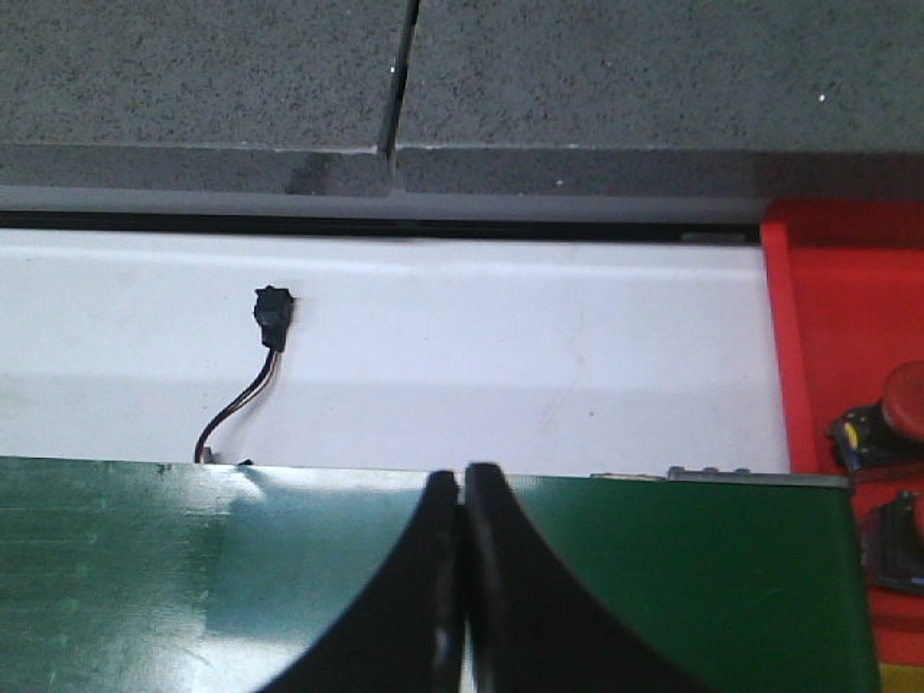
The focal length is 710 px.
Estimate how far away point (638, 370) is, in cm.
40.9
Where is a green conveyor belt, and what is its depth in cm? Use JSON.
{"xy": [679, 579], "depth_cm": 29.2}
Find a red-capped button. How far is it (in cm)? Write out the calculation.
Position in the image: (898, 403)
Endpoints: (902, 365), (902, 433)
Apparent size = 433 − 365 = 68 px
Actual size ≈ 3.0 cm
Distance from the camera = focal length × actual size ÷ apparent size = 710 × 3.0 ÷ 68 = 31.3 cm
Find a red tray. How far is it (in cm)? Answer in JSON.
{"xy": [845, 303], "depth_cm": 41.3}
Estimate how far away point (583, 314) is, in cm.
42.9
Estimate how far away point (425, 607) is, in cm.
7.4
